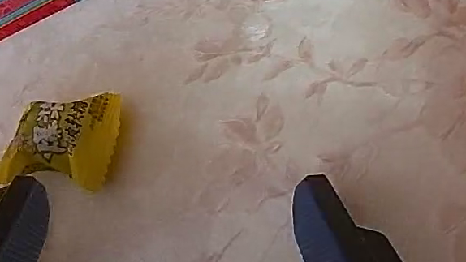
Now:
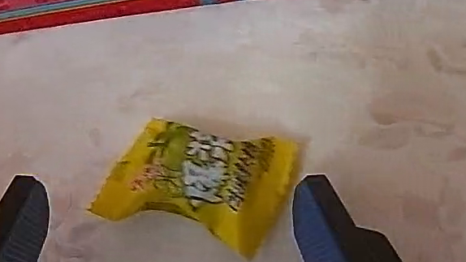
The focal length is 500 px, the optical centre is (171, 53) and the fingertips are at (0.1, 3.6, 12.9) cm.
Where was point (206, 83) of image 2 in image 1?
[71, 65]
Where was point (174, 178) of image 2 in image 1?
[27, 141]
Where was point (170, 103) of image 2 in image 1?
[45, 88]
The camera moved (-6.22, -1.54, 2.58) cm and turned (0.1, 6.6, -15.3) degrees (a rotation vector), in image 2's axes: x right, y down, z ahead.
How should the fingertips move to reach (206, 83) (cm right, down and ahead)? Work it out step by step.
Match in image 1: (71, 65)
Lens distortion: small
With the camera's turn undone = (71, 65) rotated by (-0.1, -6.6, 15.3) degrees = (10, 31)
Shift in x = 10 − 206 = -196 px
Pixels from centre = 10 − 171 = -161 px
Depth = (focal length × move right − pixels from centre × move ahead) ÷ shift = (500 × (-6.22) − (-161) × 2.58) ÷ (-196) = (-3110 − (-415.38)) ÷ (-196) = -2694.62 ÷ (-196) = 13.7 cm
Right of the camera = (x − centre x) × depth ÷ focal length = (206 − 171) × 13.7 ÷ 500 = 1.0 cm
Down from the camera = (y − centre y) × depth ÷ focal length = (83 − 53) × 13.7 ÷ 500 = 0.8 cm
Offset = (right, down, depth) − fingertips = (1.0, 0.8, 13.7) − (0.1, 3.6, 12.9) = (0.9, -2.8, 0.8) cm
Between the fingers? no
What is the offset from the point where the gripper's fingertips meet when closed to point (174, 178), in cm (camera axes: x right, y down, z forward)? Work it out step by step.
Match in image 1: (27, 141)
Lens distortion: small
With the camera's turn undone = (27, 141) rotated by (-0.1, -6.6, 15.3) degrees = (-57, 95)
Shift in x = -57 − 174 = -231 px
Pixels from centre = -57 − 171 = -228 px
Depth = (focal length × move right − pixels from centre × move ahead) ÷ shift = (500 × (-6.22) − (-228) × 2.58) ÷ (-231) = (-3110 − (-588.24)) ÷ (-231) = -2521.76 ÷ (-231) = 10.9 cm
Right of the camera = (x − centre x) × depth ÷ focal length = (174 − 171) × 10.9 ÷ 500 = 0.1 cm
Down from the camera = (y − centre y) × depth ÷ focal length = (178 − 53) × 10.9 ÷ 500 = 2.7 cm
Offset = (right, down, depth) − fingertips = (0.1, 2.7, 10.9) − (0.1, 3.6, 12.9) = (0.0, -0.9, -2.0) cm
Between the fingers? maybe
